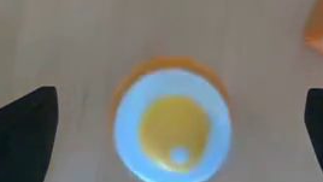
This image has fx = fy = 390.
depth from camera for the small orange squeeze bottle near [172, 124]
[m] 0.085 meters
What's the z-distance of the surface at [172, 132] from the camera in m? 0.085 meters
How far back from the lens is the surface at [67, 166] in m? 0.187 meters
Pick the farther one: the surface at [222, 158] or the surface at [69, 172]. the surface at [69, 172]
Find the distance between the surface at [259, 87] and the camera. [m] 0.185 meters
Please verify whether the lens is less than 0.08 meters from the surface at [60, 111]. no
